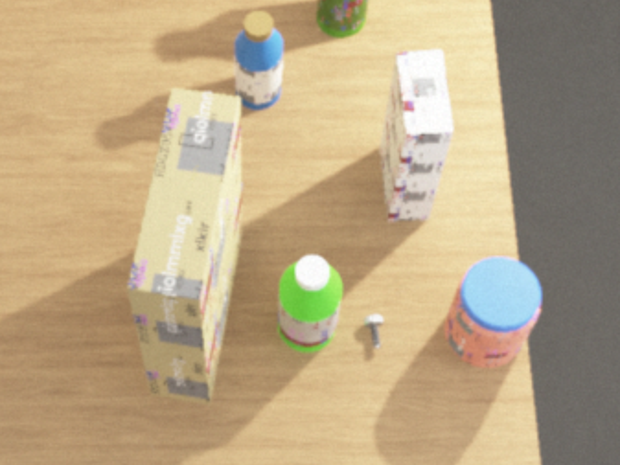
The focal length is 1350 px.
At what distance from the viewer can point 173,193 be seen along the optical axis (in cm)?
114.0

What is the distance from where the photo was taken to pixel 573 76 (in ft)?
8.25

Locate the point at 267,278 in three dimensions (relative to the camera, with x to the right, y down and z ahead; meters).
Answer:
(-0.044, 0.048, 1.420)

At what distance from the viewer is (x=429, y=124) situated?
4.215ft

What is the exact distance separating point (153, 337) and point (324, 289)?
0.18m

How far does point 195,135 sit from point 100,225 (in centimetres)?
31.1

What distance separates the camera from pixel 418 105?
4.241ft

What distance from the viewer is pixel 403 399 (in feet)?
4.50

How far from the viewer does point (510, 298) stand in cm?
130.2

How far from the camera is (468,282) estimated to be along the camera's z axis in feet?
4.29

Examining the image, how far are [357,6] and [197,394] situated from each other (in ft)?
1.53

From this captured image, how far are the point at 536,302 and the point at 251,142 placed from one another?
14.51 inches

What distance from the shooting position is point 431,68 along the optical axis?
1.31m

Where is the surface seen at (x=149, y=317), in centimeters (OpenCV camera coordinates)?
(-13.7, 7.3, 115.5)
